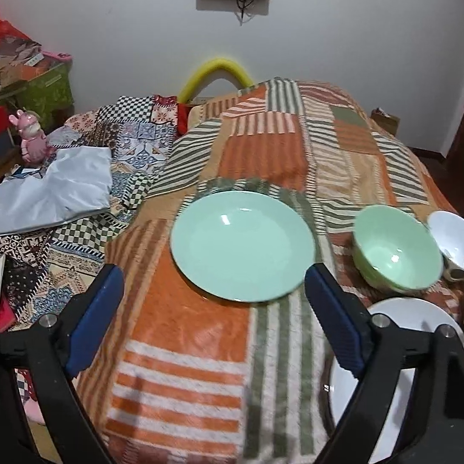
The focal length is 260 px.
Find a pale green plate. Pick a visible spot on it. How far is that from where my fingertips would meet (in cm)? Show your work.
Where the fingertips would meet: at (215, 265), depth ~ 13.1 cm
Pale green plate: at (242, 246), depth ~ 33.3 cm
Forward = object depth - fingertip depth = 33.3 - 13.1 = 20.2 cm
Right of the fingertips ~ 3.5 cm
Down from the fingertips ~ 2.9 cm
Straight-line distance = sqrt(forward**2 + right**2 + down**2) = sqrt(20.2**2 + 3.5**2 + 2.9**2) = 20.7 cm
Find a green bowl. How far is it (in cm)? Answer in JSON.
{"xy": [397, 254], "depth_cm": 30.7}
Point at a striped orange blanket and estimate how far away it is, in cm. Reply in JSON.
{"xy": [189, 331], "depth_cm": 23.7}
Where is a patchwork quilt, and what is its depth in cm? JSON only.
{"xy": [117, 162], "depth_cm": 78.0}
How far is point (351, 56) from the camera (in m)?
1.357
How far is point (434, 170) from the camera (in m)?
1.694
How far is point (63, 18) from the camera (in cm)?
116.3
